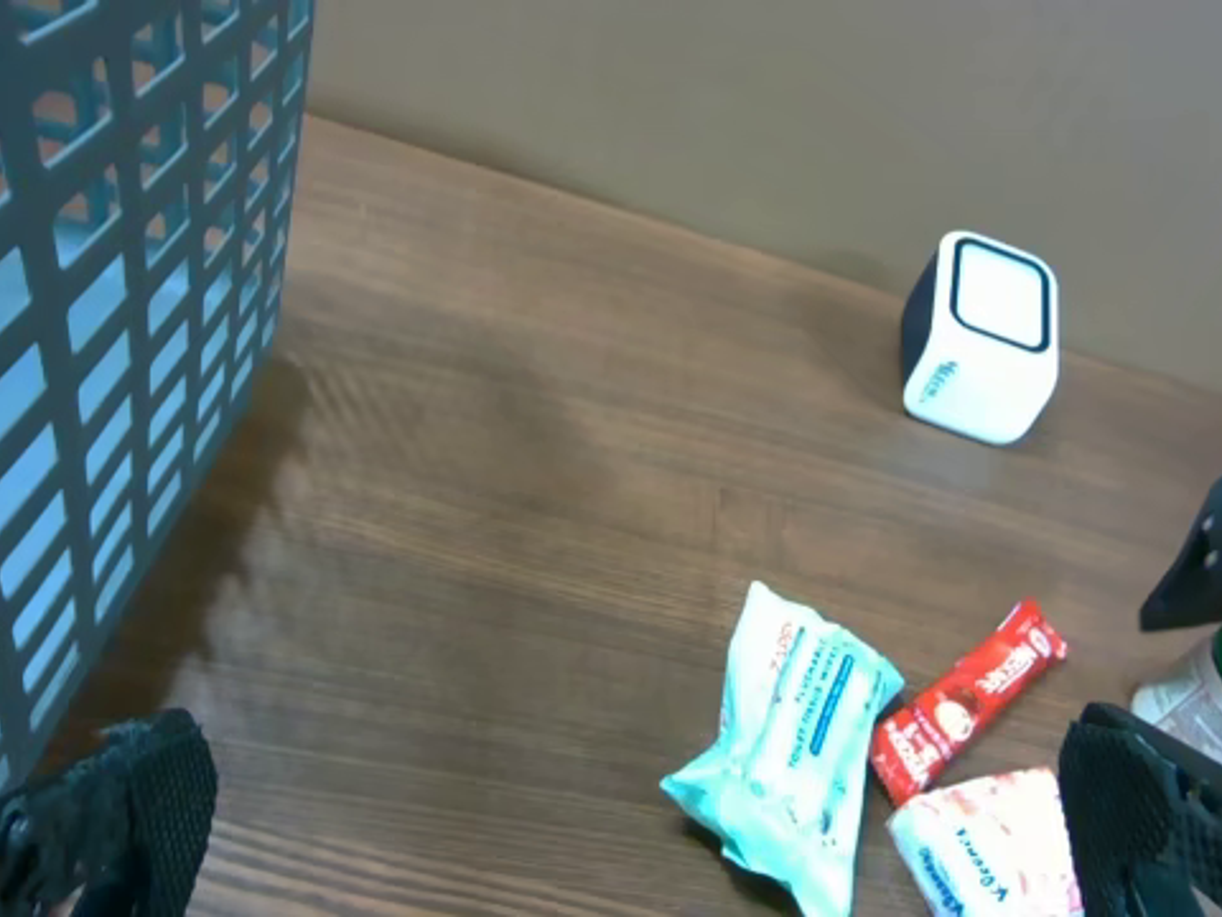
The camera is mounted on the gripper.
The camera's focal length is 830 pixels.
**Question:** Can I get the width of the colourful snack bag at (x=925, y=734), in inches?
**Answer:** Roughly 1 in.

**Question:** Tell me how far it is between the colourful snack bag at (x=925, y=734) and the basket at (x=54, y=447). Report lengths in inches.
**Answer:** Roughly 13 in.

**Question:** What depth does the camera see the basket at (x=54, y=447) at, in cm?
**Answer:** Roughly 19 cm.

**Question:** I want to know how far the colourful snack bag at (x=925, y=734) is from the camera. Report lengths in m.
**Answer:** Roughly 0.36 m.

